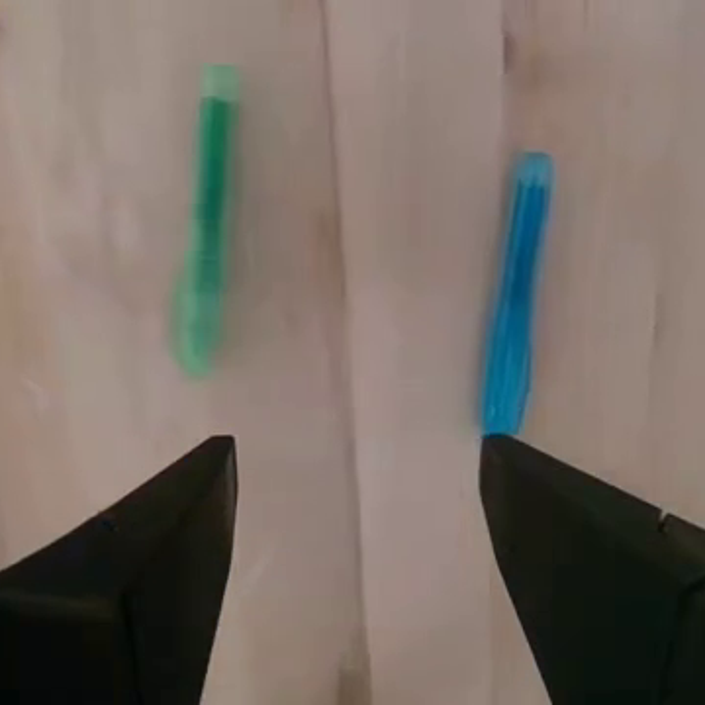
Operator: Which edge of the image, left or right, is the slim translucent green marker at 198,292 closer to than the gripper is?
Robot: left
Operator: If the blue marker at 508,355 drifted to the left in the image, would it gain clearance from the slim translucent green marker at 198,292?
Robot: no
